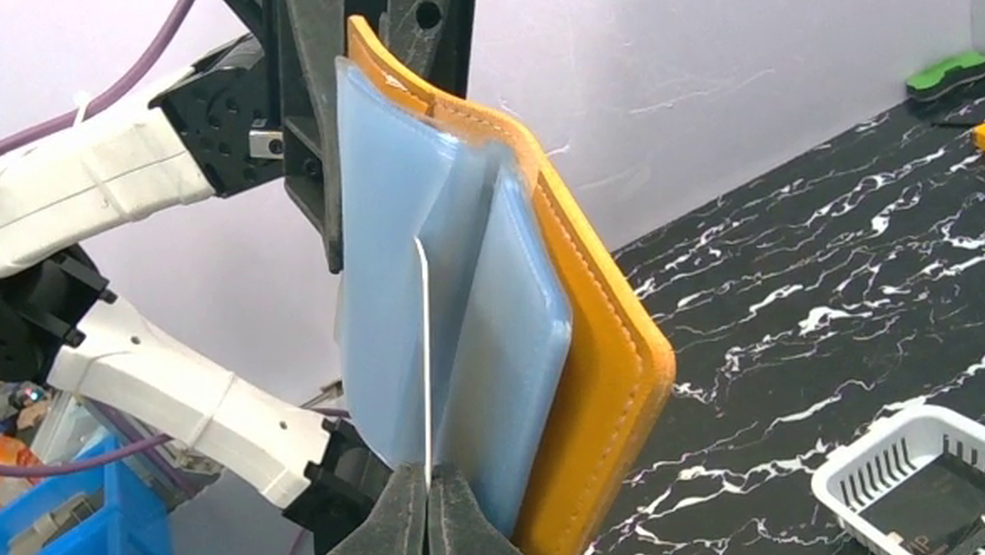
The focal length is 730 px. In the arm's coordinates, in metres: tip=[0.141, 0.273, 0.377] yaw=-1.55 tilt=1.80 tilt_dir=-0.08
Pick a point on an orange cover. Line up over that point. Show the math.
Orange cover: at (620, 370)
Spot straight below the gripper: below the picture
Error right in the picture ≈ 0.043 m
Error up in the picture ≈ -0.017 m (measured parallel to the ground, though from here the point appears above the landing spot)
Picture right, in the arm's axes = (cos(yaw), sin(yaw)) = (cos(-1.55), sin(-1.55)) = (0.021, -1.000)
Picture up, in the arm's axes = (-sin(yaw), cos(yaw)) = (1.000, 0.021)
Move = error right · picture right + error up · picture up = 0.043 · (0.021, -1.000) + (-0.017) · (1.000, 0.021) = (-0.016, -0.043) m
Goal = tip + move = (0.141, 0.273) + (-0.016, -0.043) = (0.125, 0.230) m
Length of the move = √((-0.016)² + (-0.043)²) = 0.046 m
Already lined up (within 0.02 m)? 0.046 ≥ 0.02, so no
